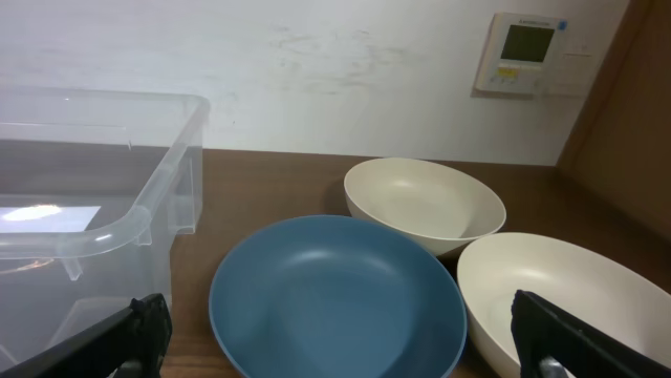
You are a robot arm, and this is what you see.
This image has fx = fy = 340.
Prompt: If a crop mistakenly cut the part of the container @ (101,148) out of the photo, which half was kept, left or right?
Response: right

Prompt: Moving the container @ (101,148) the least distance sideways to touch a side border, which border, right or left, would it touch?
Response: left

